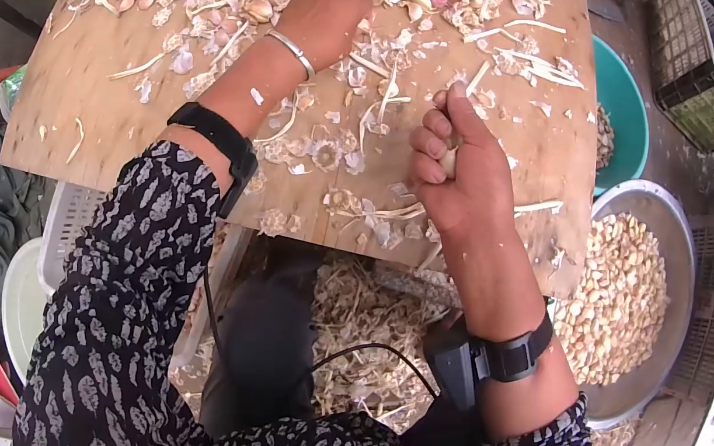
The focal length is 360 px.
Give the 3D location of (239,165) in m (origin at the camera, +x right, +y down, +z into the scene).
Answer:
(-0.093, -0.046, 0.272)

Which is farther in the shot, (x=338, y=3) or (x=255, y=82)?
(x=338, y=3)

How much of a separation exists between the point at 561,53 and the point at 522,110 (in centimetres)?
11.9

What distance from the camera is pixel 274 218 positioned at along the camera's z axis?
0.36 meters

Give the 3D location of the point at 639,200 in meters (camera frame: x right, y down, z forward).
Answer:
(0.786, -0.064, 0.762)

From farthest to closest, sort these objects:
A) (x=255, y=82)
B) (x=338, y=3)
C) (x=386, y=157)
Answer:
(x=386, y=157), (x=338, y=3), (x=255, y=82)

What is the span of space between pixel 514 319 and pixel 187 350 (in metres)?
0.46

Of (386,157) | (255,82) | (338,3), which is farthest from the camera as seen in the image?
(386,157)

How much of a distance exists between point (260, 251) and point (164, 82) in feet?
1.49

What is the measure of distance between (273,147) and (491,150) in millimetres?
221

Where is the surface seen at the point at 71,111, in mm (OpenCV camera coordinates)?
(-400, -165, 373)

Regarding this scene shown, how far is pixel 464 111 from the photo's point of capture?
25.6cm

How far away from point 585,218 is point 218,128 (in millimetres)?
402

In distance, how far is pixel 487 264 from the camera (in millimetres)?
249

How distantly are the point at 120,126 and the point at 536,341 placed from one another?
0.50m

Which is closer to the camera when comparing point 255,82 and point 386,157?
point 255,82

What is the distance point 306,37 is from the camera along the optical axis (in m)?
0.28

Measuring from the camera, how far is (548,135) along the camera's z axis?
1.217 feet

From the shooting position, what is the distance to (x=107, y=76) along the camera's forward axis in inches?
14.70

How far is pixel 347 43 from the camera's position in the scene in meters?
0.30

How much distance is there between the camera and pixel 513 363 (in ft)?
0.80

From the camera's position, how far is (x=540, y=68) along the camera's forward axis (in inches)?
14.60
